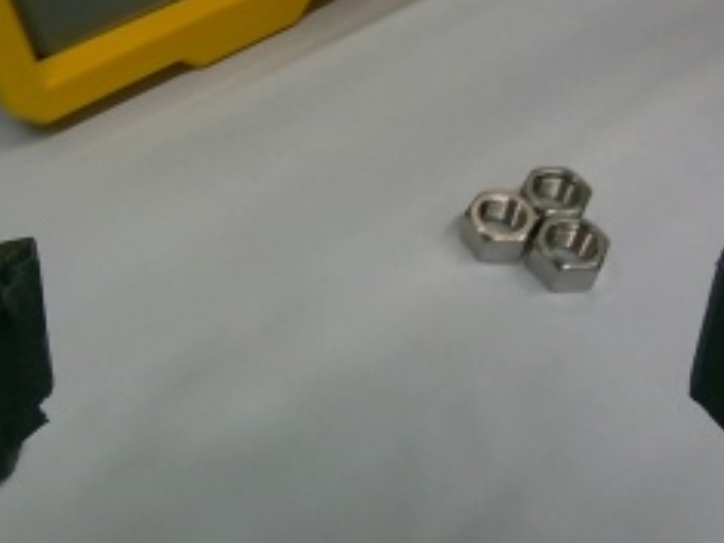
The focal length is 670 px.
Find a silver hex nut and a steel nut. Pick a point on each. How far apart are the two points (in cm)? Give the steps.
Silver hex nut: at (556, 189), depth ≈ 21.8 cm
Steel nut: at (568, 251), depth ≈ 20.1 cm
Difference in the image plane ≈ 2.0 cm
Depth difference = 21.8 − 20.1 = 1.7 cm
Total distance = √(difference in the image plane² + depth difference²) = √(2.0² + 1.7²) = 2.6 cm
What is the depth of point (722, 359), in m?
0.09
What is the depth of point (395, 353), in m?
0.20
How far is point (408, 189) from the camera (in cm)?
23.4
